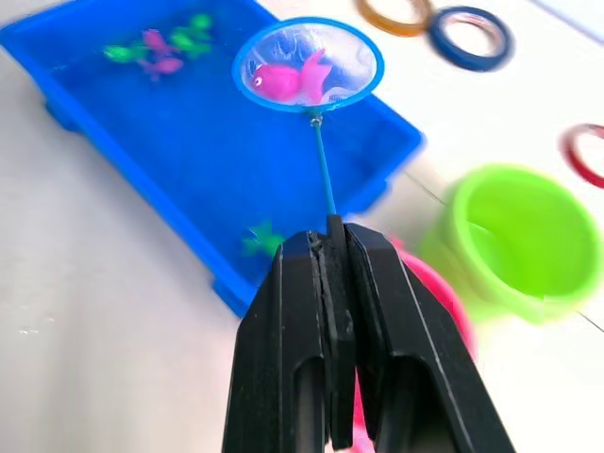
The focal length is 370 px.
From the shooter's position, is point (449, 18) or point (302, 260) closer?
point (302, 260)

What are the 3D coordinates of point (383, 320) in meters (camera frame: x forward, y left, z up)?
(0.061, -0.013, -0.016)

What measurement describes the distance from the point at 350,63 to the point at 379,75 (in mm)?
17

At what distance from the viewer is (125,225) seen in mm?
307

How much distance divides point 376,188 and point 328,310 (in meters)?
0.215

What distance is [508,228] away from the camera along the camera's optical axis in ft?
0.995

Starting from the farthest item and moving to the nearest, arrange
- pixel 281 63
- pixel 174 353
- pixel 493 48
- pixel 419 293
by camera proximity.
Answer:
pixel 493 48, pixel 174 353, pixel 281 63, pixel 419 293

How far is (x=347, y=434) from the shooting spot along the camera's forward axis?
0.069 meters

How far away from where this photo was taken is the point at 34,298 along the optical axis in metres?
0.273

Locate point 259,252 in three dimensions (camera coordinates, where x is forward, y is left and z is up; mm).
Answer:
(301, 34, -24)

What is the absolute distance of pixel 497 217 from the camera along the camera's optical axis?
0.301 meters

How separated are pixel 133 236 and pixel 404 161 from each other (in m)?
0.225

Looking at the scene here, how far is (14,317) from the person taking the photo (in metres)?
0.265

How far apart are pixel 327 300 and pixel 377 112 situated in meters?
0.275

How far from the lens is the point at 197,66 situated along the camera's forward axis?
0.373m

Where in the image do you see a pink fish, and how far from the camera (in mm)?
(288,79), 191 mm

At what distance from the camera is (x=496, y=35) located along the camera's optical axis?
494 mm

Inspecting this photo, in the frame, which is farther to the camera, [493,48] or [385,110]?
[493,48]
